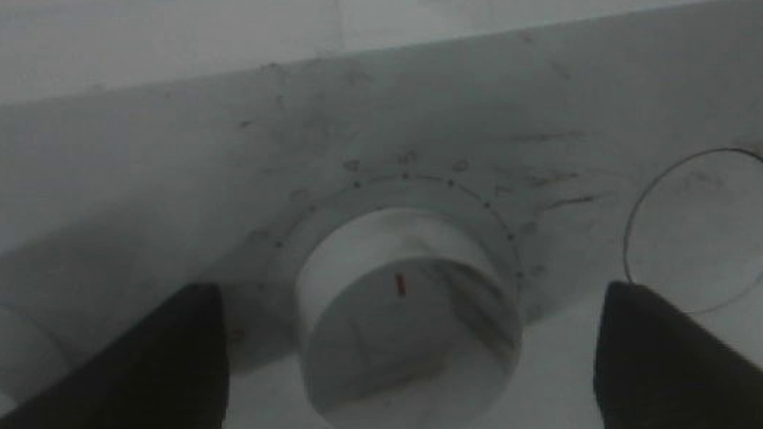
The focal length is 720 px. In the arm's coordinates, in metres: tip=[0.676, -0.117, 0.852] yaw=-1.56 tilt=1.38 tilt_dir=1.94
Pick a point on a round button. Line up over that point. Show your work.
Round button: at (706, 228)
Spot straight below the gripper: (406, 336)
Offset right in the picture ≈ -0.012 m, ignoring height (the point only appears right of the landing spot because of the viewpoint)
Offset up in the picture ≈ 0.000 m
Picture right, in the arm's axes = (cos(yaw), sin(yaw)) = (cos(-1.56), sin(-1.56)) = (0.011, -1.000)
Picture up, in the arm's axes = (-sin(yaw), cos(yaw)) = (1.000, 0.011)
Move = offset right · picture right + offset up · picture up = -0.012 · (0.011, -1.000) + 0.000 · (1.000, 0.011) = (0.000, 0.012) m
New position = tip + move = (0.676, -0.117) + (0.000, 0.012) = (0.676, -0.105) m
Distance to move = √(0.000² + 0.012²) = 0.012 m
Lined up to begin with (within 0.02 m)? 0.012 < 0.02, so yes
